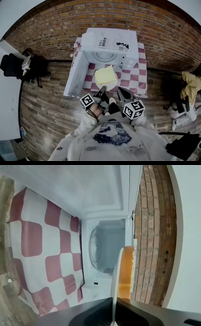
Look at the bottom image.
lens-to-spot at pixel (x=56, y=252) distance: 25.7 centimeters
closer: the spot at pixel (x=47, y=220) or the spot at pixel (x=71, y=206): the spot at pixel (x=47, y=220)
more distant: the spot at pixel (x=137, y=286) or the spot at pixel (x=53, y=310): the spot at pixel (x=137, y=286)
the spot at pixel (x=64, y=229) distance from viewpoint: 29.8 centimeters
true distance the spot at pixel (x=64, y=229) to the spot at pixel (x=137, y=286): 75.5 centimeters
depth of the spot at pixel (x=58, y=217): 26.7 centimeters
